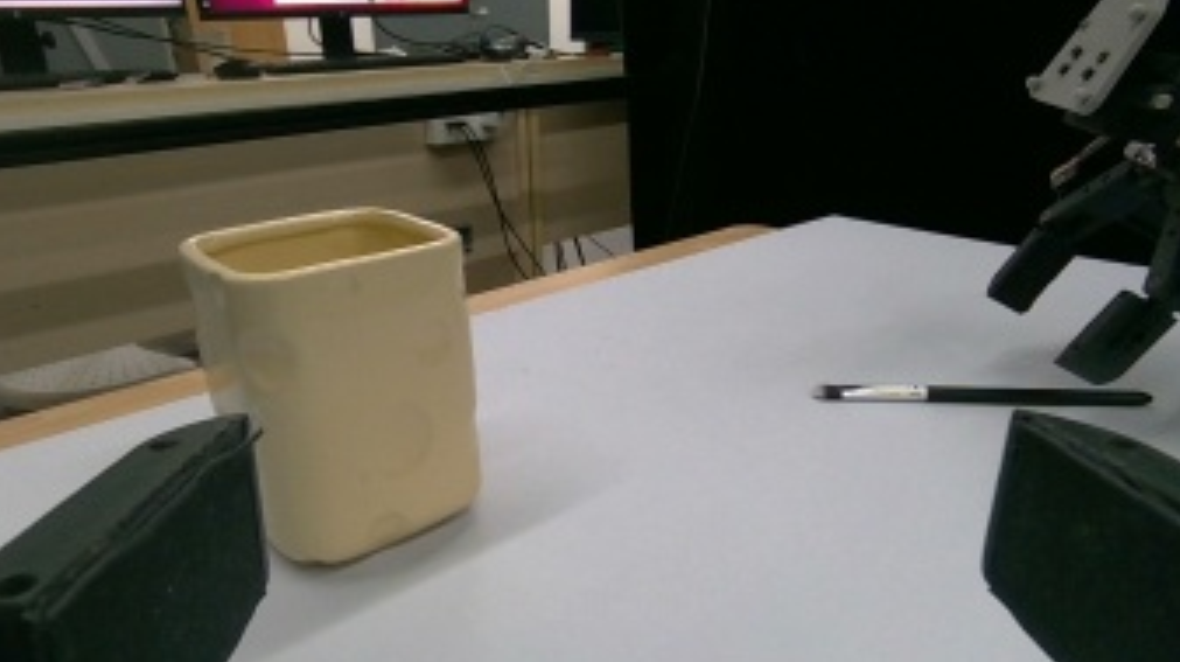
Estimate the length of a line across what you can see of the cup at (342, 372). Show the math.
Physical size ≈ 13.2 cm
Edge pixels: (315, 216), (374, 551)
Size in pixels = √((374 − 315)² + (551 − 216)²) = 340 px
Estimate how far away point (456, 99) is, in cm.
125.5
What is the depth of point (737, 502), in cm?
30.2
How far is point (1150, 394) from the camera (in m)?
0.360
